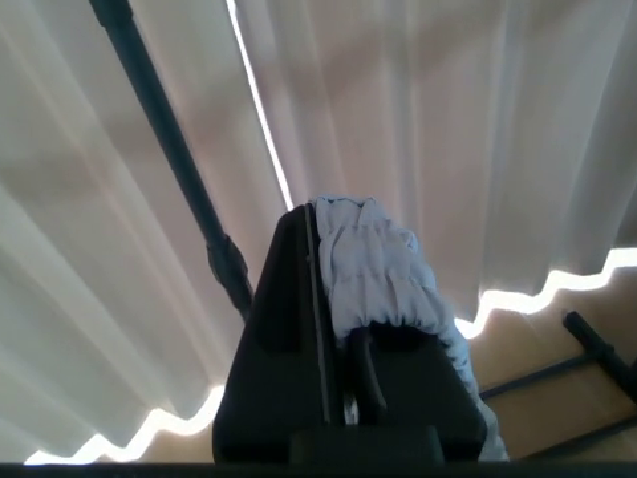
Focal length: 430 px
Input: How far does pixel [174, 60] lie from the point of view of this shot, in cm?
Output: 47.5 cm
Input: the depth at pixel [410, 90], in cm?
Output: 58.8 cm
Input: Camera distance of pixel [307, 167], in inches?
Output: 24.5 in
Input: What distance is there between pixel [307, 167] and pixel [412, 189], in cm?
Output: 19.2 cm
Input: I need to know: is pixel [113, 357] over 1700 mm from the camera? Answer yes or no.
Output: no
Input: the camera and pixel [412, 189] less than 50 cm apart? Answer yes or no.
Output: no
